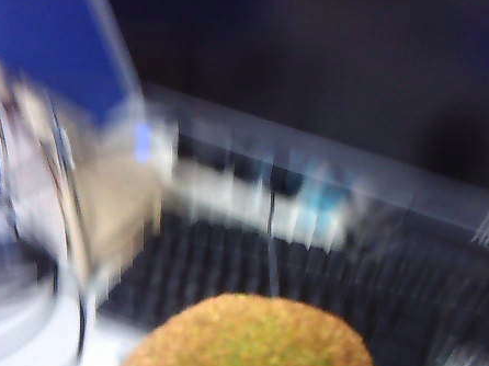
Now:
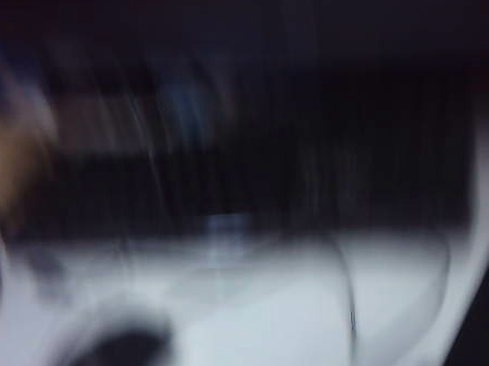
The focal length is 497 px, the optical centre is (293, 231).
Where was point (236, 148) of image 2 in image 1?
[373, 247]
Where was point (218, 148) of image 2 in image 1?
[352, 240]
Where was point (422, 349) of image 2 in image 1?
out of view
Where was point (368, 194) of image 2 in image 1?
out of view
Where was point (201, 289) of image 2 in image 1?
out of view
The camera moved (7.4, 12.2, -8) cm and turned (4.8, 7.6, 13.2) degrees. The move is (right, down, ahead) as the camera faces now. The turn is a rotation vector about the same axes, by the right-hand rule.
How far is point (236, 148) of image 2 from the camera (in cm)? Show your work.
Match in image 1: (373, 247)
Lens distortion: small
Corrected for the turn = (373, 247) rotated by (-4.8, -7.6, -13.2) degrees = (313, 277)
Shift in y = 277 - 148 = 129 px
Pixels from centre = 277 - 231 = 46 px
Depth = (focal length * move down - pixels from centre * move ahead) / shift = (497 * 12.2 - 46 * (-8)) / 129 = (6063.4 - (-368)) / 129 = 6431.4 / 129 = 49.9 cm
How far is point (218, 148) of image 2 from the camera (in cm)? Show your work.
Match in image 1: (352, 240)
Lens distortion: small
Corrected for the turn = (352, 240) rotated by (-4.8, -7.6, -13.2) degrees = (292, 275)
Shift in y = 275 - 148 = 127 px
Pixels from centre = 275 - 231 = 44 px
Depth = (focal length * move down - pixels from centre * move ahead) / shift = (497 * 12.2 - 44 * (-8)) / 127 = (6063.4 - (-352)) / 127 = 6415.4 / 127 = 50.5 cm
